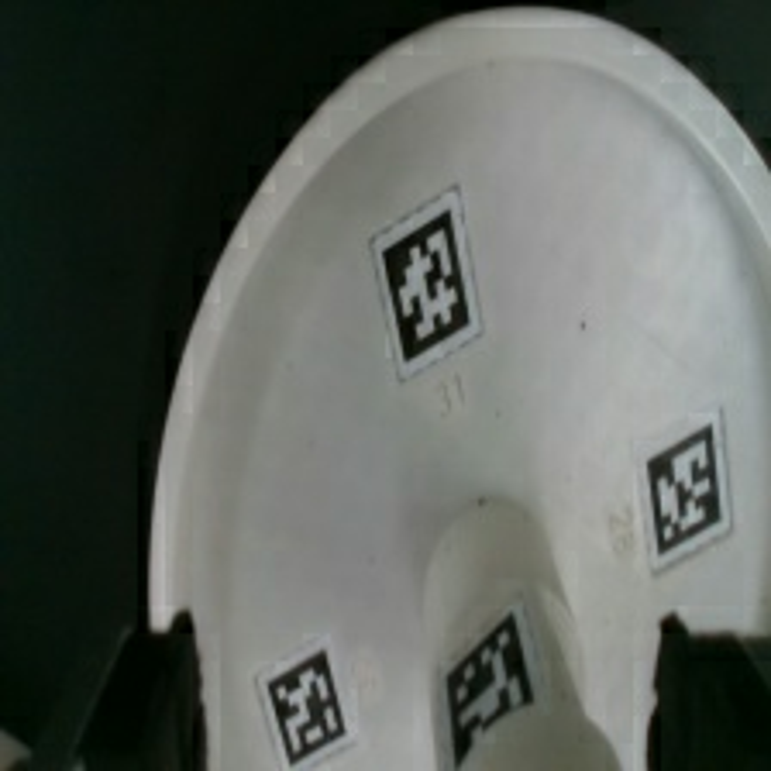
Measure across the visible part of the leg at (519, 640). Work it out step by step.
Real size: about 4.0 cm
Edge pixels: (428, 652), (571, 634)
Size in pixels = sqrt((571 - 428)^2 + (652 - 634)^2) = 144 px
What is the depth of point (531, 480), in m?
0.17
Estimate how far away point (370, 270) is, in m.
0.15
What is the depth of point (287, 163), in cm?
14.3
